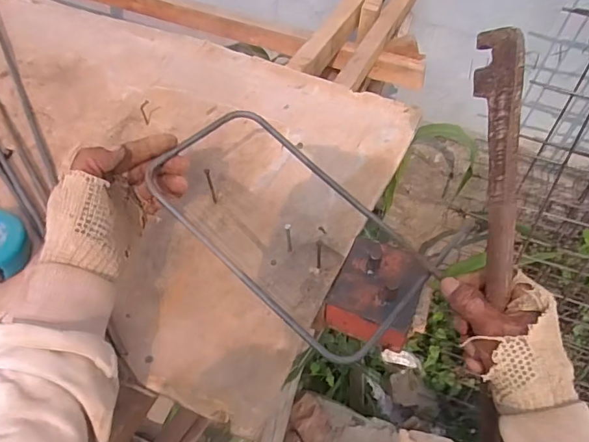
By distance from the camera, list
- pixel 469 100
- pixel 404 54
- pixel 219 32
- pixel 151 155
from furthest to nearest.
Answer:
pixel 469 100 → pixel 219 32 → pixel 404 54 → pixel 151 155

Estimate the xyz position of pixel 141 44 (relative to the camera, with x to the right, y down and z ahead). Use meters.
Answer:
(-0.245, -0.283, 0.774)

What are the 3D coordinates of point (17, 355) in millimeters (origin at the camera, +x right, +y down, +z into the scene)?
(-194, 94, 346)

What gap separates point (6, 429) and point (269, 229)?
1.024 feet

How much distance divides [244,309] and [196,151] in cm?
24.0

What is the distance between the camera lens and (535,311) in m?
0.36

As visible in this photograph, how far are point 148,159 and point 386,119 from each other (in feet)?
1.16

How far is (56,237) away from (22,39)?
54.0 cm

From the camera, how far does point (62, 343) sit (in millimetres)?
357

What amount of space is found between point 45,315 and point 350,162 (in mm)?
391

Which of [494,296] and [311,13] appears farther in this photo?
[311,13]

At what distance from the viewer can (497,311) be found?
36.8 cm

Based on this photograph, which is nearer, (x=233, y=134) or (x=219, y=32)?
(x=233, y=134)

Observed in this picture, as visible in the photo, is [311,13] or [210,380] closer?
[210,380]

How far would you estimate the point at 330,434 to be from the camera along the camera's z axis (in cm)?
135.5

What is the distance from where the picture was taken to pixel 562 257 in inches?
52.58

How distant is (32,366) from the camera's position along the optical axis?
345mm

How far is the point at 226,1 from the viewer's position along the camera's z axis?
126.4 centimetres

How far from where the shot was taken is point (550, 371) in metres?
0.33

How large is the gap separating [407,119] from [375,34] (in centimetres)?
34.1

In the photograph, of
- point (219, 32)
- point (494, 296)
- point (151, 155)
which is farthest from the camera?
point (219, 32)

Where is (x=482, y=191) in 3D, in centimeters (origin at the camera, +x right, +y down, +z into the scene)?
(56.4, -8.9, 138.2)

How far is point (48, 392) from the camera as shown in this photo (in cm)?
34.3
